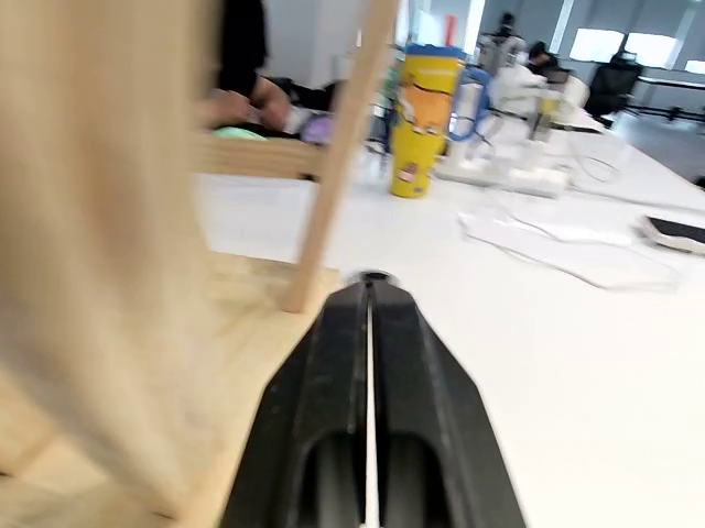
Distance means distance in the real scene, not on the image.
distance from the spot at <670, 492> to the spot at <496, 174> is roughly 49.8 centimetres
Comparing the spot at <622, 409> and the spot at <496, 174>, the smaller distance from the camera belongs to the spot at <622, 409>.
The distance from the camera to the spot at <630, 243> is 44.2 centimetres.
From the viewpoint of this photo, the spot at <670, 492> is 18.0 centimetres away.
